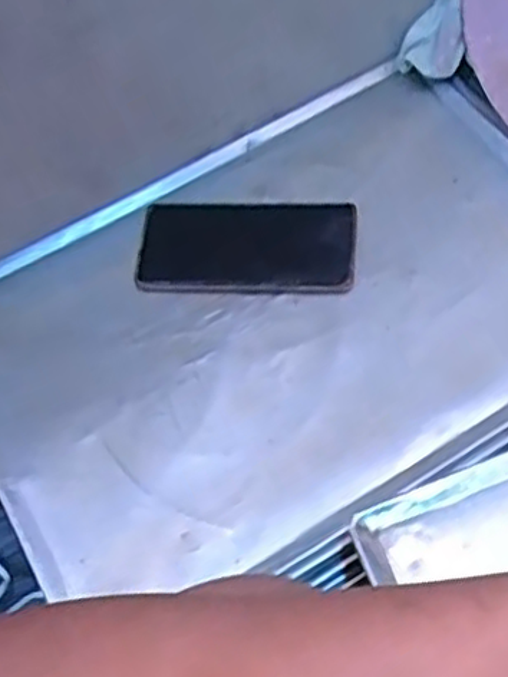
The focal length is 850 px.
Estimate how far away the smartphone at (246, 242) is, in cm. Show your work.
Edge pixels: (140, 248), (355, 248)
True size across the line of sight ≈ 15.9 cm
Size in the image = 355 − 140 = 215 px
Depth = focal length × true size ÷ size in the image = 850 × 15.9 ÷ 215 = 62.9 cm
